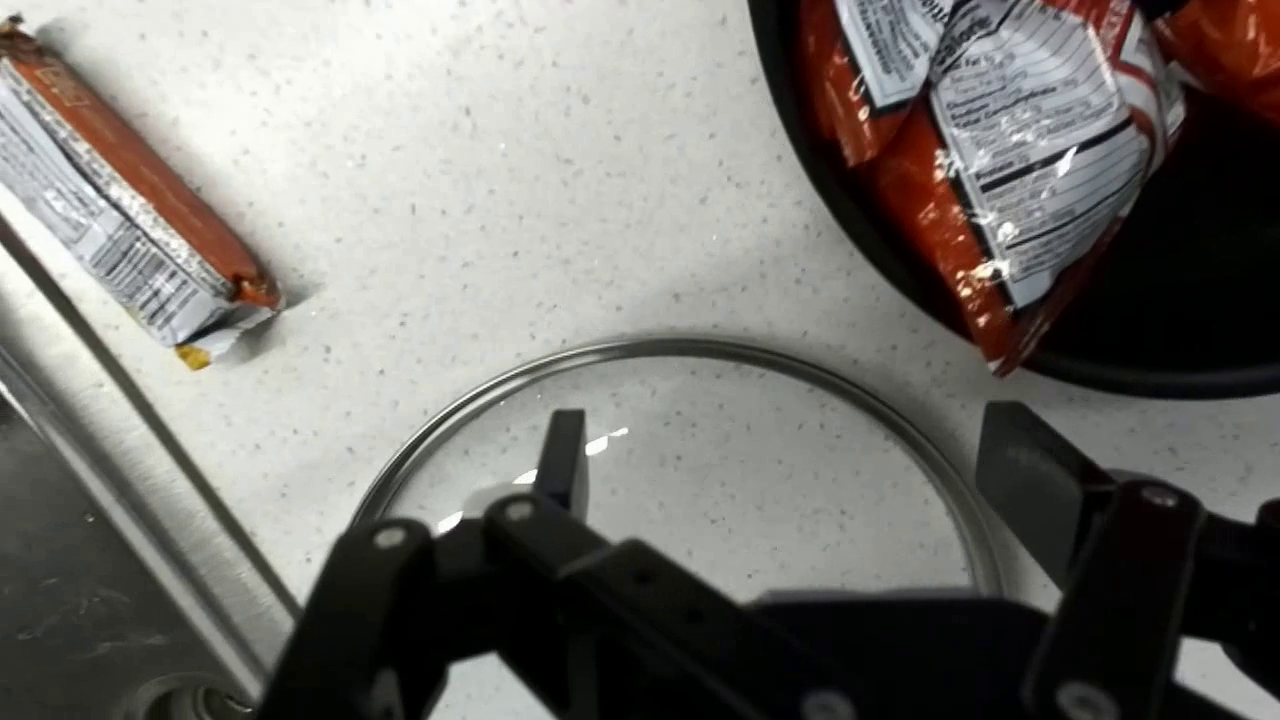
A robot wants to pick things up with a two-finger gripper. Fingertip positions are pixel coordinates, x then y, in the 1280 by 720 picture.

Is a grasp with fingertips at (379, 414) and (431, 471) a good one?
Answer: No

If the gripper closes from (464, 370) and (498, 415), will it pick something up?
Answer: Yes

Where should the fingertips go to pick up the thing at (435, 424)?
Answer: [[446, 369], [494, 430]]

